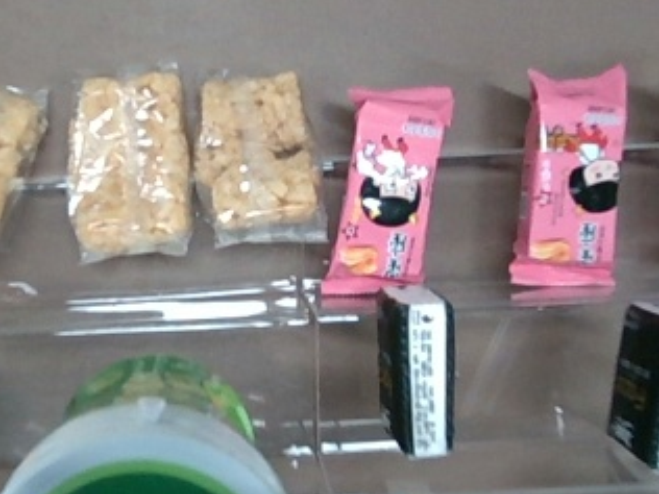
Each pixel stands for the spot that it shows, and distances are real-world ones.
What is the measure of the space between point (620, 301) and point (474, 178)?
120mm

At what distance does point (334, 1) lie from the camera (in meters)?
0.508

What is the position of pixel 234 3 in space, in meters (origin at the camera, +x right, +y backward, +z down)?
(-0.059, -0.499, -0.152)

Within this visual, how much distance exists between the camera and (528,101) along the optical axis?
1.743ft

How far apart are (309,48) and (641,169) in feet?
0.730

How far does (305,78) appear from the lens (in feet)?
1.668

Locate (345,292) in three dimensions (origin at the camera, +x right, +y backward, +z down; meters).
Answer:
(0.008, -0.469, 0.026)

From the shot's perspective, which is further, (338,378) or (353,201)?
(338,378)

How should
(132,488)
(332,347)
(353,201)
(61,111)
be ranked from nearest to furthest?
(132,488) → (353,201) → (61,111) → (332,347)

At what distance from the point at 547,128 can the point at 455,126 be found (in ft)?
0.239

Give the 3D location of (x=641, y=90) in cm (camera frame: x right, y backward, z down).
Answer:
(19.4, -54.1, -9.9)

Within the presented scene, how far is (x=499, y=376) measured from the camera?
1.759 feet

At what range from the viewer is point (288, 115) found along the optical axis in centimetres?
47.5

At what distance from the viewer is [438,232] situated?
526 mm

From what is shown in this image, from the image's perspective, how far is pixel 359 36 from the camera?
0.512 meters

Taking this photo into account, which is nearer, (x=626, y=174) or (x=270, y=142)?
(x=270, y=142)

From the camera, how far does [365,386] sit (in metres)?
0.522

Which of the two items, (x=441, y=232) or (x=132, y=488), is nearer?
(x=132, y=488)

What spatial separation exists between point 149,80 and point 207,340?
0.544 feet

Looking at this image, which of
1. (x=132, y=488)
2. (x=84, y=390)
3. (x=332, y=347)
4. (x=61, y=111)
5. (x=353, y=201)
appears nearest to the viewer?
(x=132, y=488)

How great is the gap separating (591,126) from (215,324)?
246mm

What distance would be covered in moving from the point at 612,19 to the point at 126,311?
35.7cm

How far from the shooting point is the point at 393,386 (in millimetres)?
395
